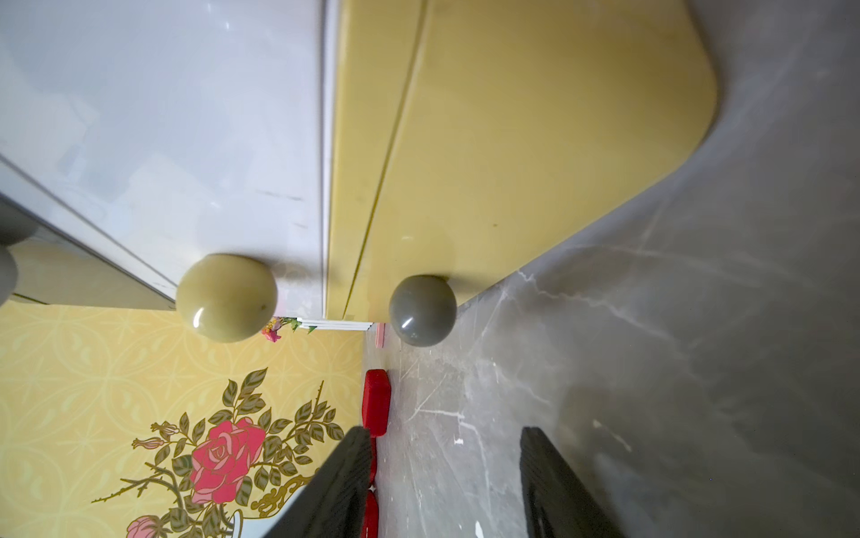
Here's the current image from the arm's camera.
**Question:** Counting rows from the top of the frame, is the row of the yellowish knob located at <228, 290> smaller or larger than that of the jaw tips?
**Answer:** Smaller.

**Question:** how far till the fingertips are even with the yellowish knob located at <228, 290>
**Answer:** Around 0.7 inches.

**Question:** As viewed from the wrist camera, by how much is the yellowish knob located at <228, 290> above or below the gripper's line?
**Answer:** 1.6 inches up.

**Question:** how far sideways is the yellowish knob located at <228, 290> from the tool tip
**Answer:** 2.6 inches to the left.

